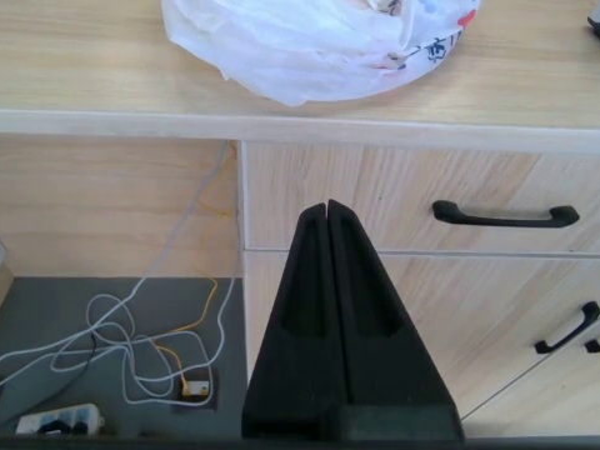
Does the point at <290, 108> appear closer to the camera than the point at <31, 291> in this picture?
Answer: yes
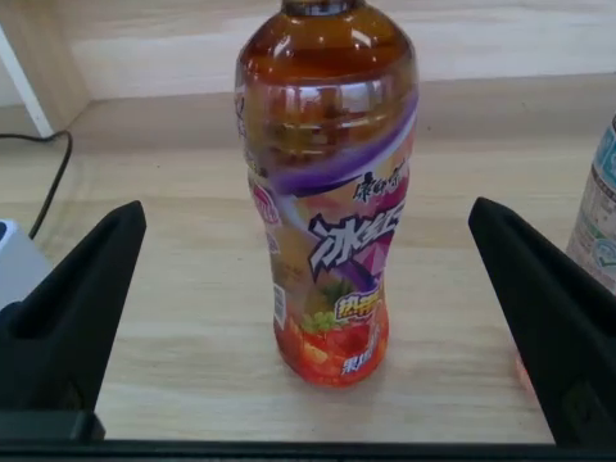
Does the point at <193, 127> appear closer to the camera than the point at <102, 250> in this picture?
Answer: no
